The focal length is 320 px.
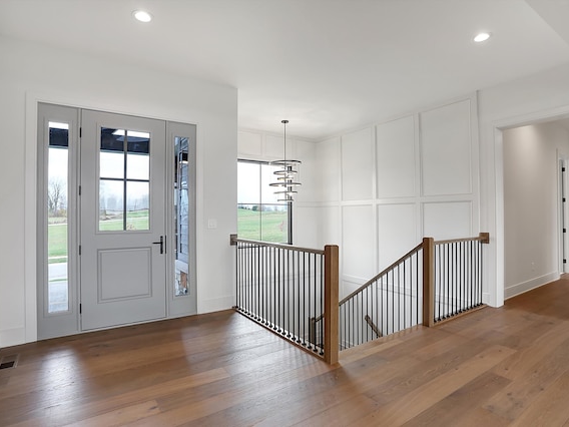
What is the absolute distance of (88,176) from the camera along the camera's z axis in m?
3.44

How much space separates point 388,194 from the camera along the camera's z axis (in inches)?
223

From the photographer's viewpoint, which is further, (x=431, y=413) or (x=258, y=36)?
(x=258, y=36)

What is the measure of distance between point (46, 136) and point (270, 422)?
3349 millimetres

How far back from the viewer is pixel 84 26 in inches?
114

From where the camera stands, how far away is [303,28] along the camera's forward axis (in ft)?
9.64

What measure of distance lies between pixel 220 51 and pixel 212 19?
1.79 feet

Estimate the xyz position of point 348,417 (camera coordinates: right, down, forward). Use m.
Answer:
(0.38, 1.23, 1.97)

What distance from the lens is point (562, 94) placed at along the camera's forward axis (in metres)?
3.70

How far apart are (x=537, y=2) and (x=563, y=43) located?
164cm

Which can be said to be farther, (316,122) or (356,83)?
(316,122)

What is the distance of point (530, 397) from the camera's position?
220 centimetres

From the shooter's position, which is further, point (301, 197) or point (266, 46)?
point (301, 197)

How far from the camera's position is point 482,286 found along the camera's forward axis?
442cm

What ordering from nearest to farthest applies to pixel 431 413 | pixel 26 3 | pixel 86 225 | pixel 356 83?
pixel 431 413
pixel 26 3
pixel 86 225
pixel 356 83

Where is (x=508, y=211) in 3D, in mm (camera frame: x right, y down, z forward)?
(3307, -23, 4818)

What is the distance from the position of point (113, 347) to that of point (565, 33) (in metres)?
4.59

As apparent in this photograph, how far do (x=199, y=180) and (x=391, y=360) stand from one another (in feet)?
9.41

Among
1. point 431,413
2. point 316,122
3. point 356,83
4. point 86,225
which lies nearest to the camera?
point 431,413

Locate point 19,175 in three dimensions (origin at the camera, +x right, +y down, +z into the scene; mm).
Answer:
(-2541, -361, 3097)

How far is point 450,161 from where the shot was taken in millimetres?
4750

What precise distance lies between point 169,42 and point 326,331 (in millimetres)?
3055

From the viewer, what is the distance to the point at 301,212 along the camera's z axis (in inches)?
273
